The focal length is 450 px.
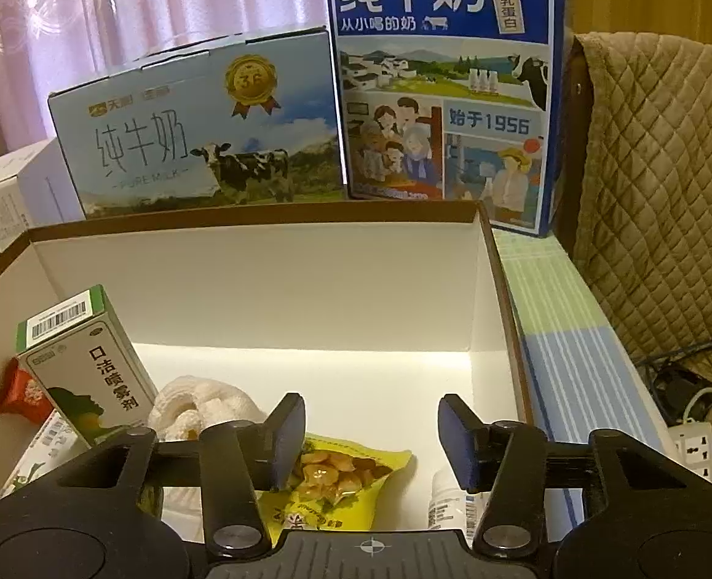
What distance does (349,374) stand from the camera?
1.017 ft

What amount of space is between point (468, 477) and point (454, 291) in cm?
19.6

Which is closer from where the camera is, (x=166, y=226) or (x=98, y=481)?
(x=98, y=481)

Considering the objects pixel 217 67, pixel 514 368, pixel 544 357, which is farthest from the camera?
pixel 217 67

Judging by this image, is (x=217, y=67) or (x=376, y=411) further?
(x=217, y=67)

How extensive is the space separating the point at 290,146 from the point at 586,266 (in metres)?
0.380

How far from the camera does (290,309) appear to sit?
0.307 metres

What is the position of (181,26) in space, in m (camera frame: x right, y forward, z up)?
(-0.518, 1.124, 0.768)

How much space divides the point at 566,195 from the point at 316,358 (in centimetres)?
35.3

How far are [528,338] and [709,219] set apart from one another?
0.430 m

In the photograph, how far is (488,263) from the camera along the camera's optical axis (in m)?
0.220

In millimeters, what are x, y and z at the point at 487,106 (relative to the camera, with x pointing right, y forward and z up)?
(115, 374, 163)

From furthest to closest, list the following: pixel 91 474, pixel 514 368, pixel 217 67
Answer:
pixel 217 67 > pixel 514 368 > pixel 91 474

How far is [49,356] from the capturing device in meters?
0.193

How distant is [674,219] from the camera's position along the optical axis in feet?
1.651

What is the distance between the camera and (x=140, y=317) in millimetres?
332

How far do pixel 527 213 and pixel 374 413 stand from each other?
0.250 metres

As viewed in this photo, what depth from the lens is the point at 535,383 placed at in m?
0.286

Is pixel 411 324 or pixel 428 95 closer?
pixel 411 324

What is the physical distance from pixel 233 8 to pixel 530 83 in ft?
3.686

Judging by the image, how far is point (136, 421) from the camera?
0.242 metres

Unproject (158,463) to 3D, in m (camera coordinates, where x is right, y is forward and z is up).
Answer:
(-0.040, 0.082, -0.034)

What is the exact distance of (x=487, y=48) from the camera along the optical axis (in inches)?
13.47
